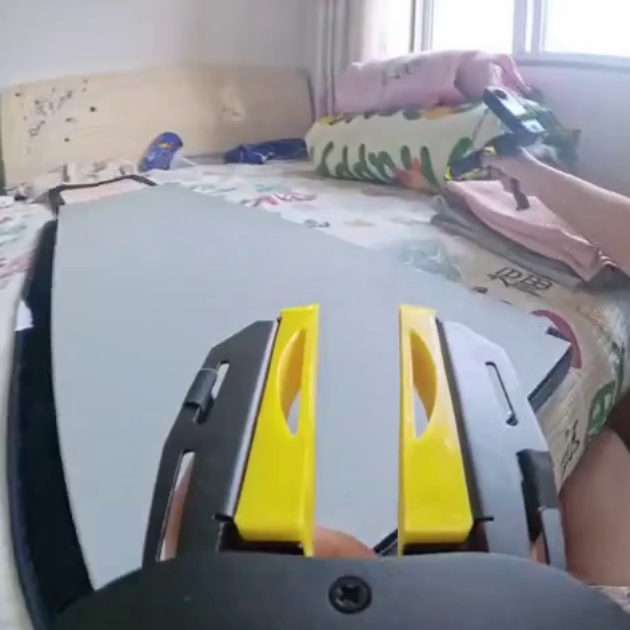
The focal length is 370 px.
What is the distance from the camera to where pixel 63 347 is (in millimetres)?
330

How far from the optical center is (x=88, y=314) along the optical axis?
392 millimetres

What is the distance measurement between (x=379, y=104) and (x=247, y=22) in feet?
4.988

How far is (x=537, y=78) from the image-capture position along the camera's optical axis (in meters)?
1.226

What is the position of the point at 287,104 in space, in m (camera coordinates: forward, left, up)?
(2.438, 0.229, 1.501)

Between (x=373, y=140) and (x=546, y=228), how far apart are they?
0.930 meters

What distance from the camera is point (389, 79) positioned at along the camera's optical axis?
1.302 metres

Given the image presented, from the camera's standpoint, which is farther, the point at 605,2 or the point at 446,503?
the point at 605,2

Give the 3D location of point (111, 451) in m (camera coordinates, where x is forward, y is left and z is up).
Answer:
(0.225, 0.139, -0.091)

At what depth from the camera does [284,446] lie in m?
0.078

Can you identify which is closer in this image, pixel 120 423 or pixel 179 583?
pixel 179 583

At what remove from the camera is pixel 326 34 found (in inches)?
77.92

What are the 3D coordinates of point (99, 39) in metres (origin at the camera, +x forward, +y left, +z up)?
(1.674, 1.353, 1.607)

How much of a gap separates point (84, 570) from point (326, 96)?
2624 millimetres

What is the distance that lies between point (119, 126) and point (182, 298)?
212.6cm

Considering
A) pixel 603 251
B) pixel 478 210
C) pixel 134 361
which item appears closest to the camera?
pixel 134 361

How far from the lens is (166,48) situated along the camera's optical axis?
190.3 cm

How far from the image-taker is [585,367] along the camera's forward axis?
1.145 ft

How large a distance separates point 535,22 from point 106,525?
2.231 metres

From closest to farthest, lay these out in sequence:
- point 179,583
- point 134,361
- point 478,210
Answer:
point 179,583 < point 134,361 < point 478,210

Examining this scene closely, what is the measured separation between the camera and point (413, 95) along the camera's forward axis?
1.204 meters

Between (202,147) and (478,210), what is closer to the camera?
(478,210)

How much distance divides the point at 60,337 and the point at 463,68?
1317 millimetres
